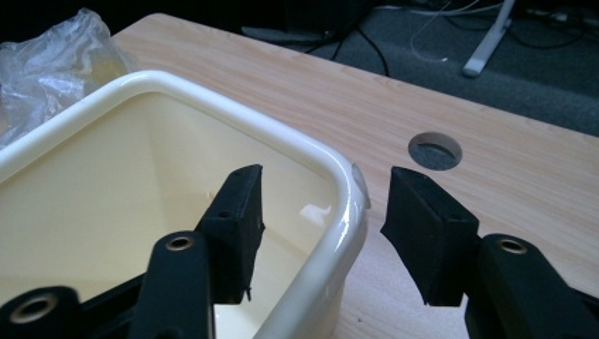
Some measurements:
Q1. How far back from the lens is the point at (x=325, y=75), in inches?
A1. around 15.4 inches

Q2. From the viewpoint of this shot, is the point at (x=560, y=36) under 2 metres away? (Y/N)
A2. Y

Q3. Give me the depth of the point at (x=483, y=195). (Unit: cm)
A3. around 26.4 centimetres

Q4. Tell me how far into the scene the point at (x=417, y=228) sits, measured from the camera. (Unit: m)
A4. around 0.080 metres

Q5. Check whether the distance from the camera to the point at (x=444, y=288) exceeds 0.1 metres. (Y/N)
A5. N

